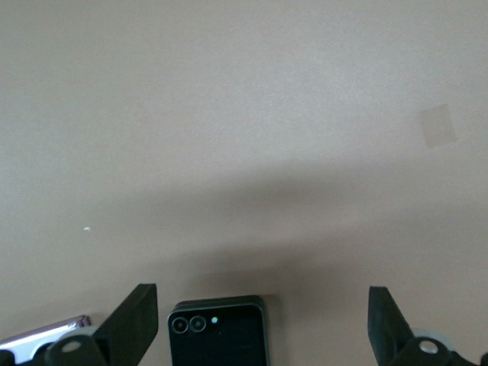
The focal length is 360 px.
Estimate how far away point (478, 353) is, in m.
0.281
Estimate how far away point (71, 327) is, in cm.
26.4
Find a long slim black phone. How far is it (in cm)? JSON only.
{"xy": [216, 335], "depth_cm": 26.4}
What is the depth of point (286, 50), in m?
0.269
